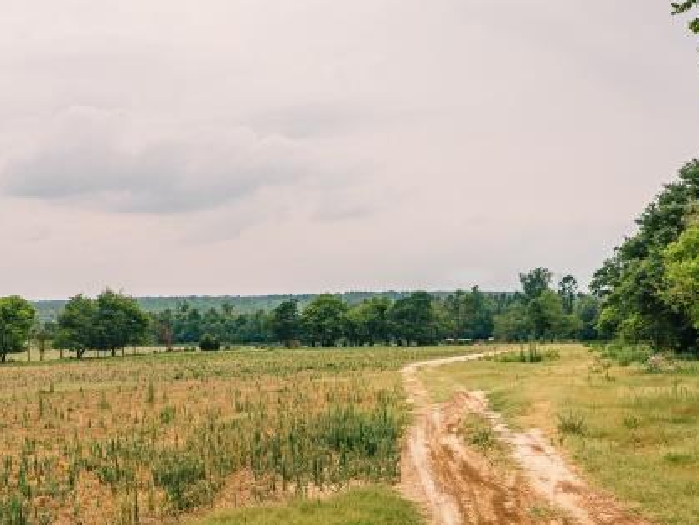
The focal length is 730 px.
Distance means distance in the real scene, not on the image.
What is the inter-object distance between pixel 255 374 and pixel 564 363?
2668 cm

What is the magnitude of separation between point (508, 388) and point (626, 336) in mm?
14760

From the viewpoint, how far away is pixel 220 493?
1781 cm

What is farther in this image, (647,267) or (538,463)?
(647,267)

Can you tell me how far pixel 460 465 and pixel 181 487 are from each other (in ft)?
24.6

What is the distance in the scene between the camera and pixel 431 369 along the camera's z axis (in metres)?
63.0

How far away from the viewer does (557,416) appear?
26516 mm

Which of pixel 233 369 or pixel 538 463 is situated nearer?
pixel 538 463

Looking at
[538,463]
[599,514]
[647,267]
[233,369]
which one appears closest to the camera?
[599,514]

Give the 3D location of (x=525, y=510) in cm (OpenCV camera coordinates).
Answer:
(380, 531, 1511)

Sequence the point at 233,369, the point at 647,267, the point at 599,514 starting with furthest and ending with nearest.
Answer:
the point at 233,369 > the point at 647,267 > the point at 599,514

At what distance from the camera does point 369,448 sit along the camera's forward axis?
22.5 m

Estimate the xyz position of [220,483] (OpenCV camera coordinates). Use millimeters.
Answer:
(-3174, 5617, 18473)

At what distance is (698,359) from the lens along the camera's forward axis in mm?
50499

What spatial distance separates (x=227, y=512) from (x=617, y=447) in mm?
11723

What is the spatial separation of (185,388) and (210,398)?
997 cm

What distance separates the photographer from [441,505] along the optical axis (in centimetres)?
1589

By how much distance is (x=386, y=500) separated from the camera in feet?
52.3

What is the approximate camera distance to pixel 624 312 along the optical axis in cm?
4880

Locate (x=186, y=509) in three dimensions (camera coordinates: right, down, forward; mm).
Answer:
(-3603, 5606, 16609)

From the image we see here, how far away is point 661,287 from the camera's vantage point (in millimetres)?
44528

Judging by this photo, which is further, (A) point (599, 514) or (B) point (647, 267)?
(B) point (647, 267)

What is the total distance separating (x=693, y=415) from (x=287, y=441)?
1421 cm
